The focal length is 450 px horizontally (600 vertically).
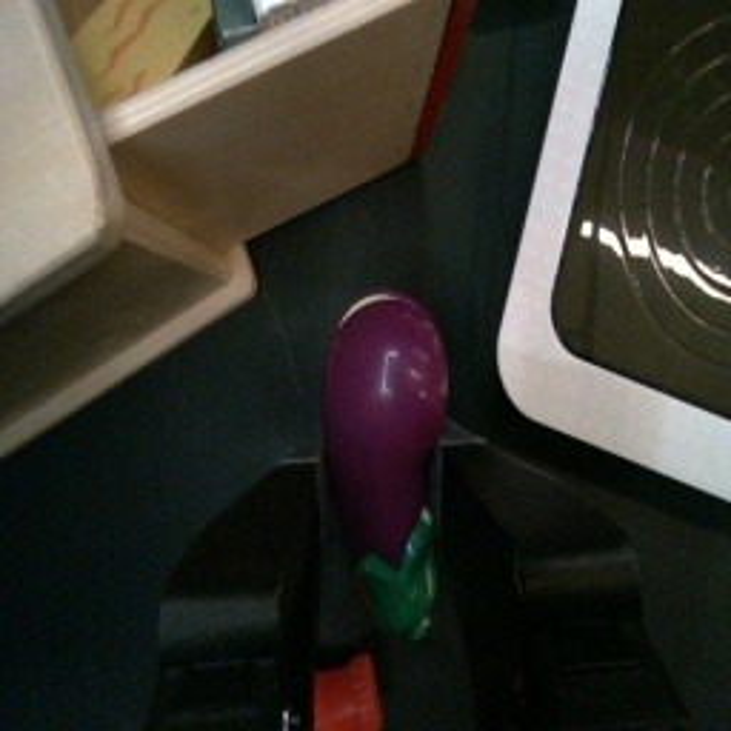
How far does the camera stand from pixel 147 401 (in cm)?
17.0

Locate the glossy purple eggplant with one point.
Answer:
(389, 415)

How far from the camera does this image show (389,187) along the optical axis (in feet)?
0.56

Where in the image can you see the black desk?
(118, 486)

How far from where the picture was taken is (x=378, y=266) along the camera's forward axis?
0.556 ft

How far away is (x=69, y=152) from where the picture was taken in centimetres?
7.8
